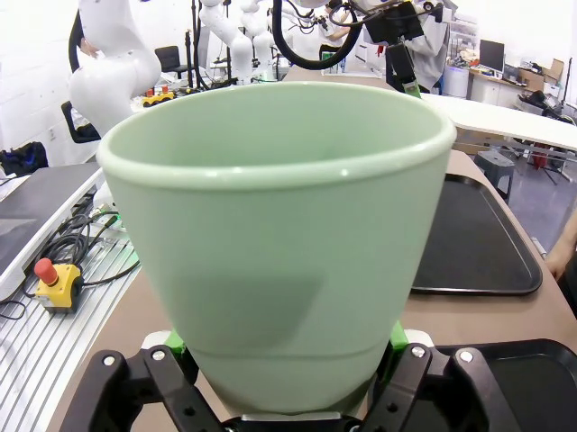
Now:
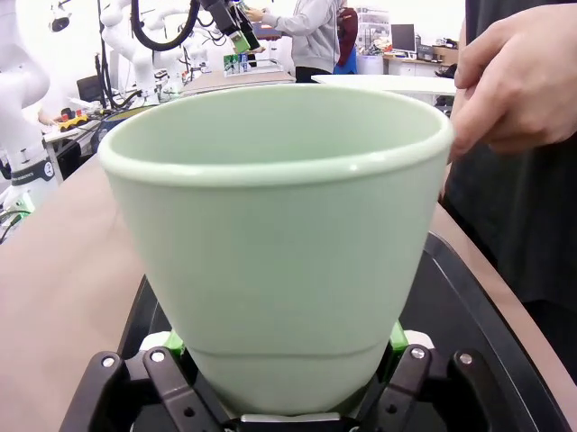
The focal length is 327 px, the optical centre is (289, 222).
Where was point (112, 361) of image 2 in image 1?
on the gripper
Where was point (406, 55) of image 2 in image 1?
[492, 73]
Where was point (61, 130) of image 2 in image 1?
[144, 104]
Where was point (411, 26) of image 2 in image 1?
[502, 46]
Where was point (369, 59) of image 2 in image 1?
[455, 71]
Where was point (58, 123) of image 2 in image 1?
[140, 97]
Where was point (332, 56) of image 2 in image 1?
[434, 73]
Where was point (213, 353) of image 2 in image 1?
on the gripper
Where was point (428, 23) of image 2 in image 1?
[519, 43]
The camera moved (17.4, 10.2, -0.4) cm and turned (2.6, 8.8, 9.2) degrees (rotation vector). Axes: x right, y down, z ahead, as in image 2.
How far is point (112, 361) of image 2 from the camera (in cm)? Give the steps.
Same point in image 1: it moves with the camera, so can't triangulate
Estimated depth ≈ 8.6 cm
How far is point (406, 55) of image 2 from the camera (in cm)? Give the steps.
Same point in image 1: (492, 73)
Lens distortion: too large to triangulate
Estimated depth ≈ 337.8 cm
